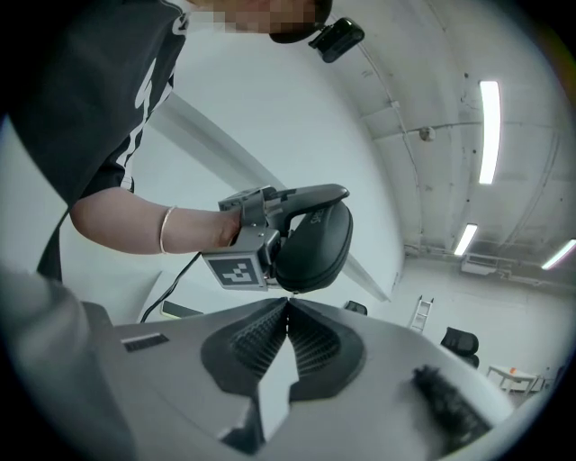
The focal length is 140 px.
Calculate the distance from point (x=355, y=203) to point (x=405, y=212).
1. 557 cm 2. 207 cm 3. 914 cm 4. 339 cm
2
In this image, which is closer: point (x=354, y=293) or point (x=407, y=219)?
1. point (x=407, y=219) 2. point (x=354, y=293)
2
Give the depth of point (x=367, y=243) relative to the camera.
1. 37 cm 2. 156 cm 3. 76 cm
2
Which of these is closer to the viewer: point (x=405, y=212) or point (x=363, y=237)?
1. point (x=363, y=237) 2. point (x=405, y=212)
1
Depth to point (x=361, y=156), please.
1. 80 cm 2. 133 cm
2
